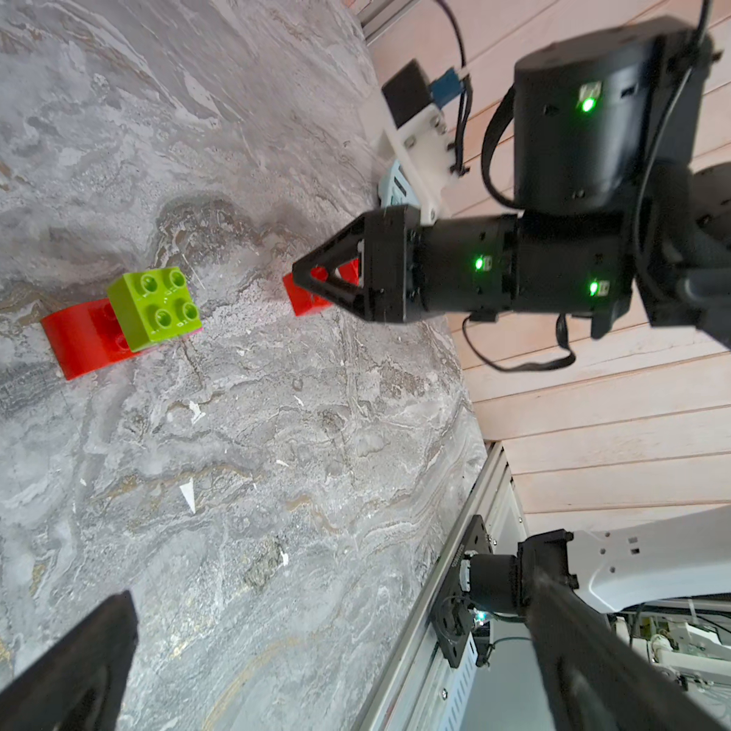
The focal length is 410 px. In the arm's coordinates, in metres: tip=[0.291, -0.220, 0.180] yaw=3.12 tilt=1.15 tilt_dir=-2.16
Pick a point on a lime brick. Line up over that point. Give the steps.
Lime brick: at (156, 310)
Spot straight below the gripper: (63, 587)
Error right in the image ≈ -0.008 m (measured in the arm's xy plane; from this camera angle, the point appears right of the landing spot)
Error up in the image ≈ 0.110 m
Image right, in the arm's axes = (cos(yaw), sin(yaw)) = (cos(3.12), sin(3.12)) = (-1.000, 0.022)
Image up, in the arm's axes = (-sin(yaw), cos(yaw)) = (-0.022, -1.000)
Move = error right * image right + error up * image up = -0.008 * (-1.000, 0.022) + 0.110 * (-0.022, -1.000) = (0.006, -0.110) m
Target = tip + move = (0.291, -0.220) + (0.006, -0.110) = (0.297, -0.330) m
Length of the move = sqrt(0.006^2 + (-0.110)^2) = 0.110 m
Lined up before moving (within 0.02 m)? 0.110 >= 0.02, so no
